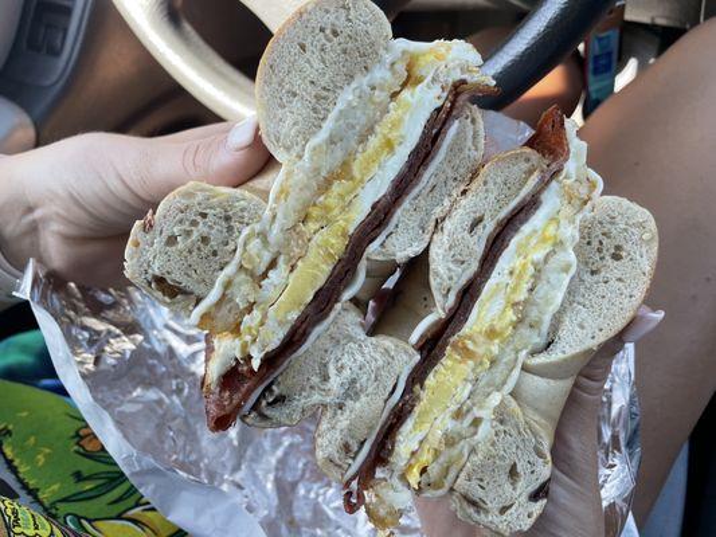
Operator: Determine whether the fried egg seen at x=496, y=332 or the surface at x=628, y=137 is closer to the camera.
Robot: the fried egg seen at x=496, y=332
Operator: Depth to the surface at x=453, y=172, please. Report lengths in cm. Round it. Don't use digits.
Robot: thirty-three centimetres
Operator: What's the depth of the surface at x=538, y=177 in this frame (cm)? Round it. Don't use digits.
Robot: thirty-three centimetres
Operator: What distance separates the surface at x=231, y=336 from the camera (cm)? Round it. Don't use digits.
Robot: thirty-two centimetres
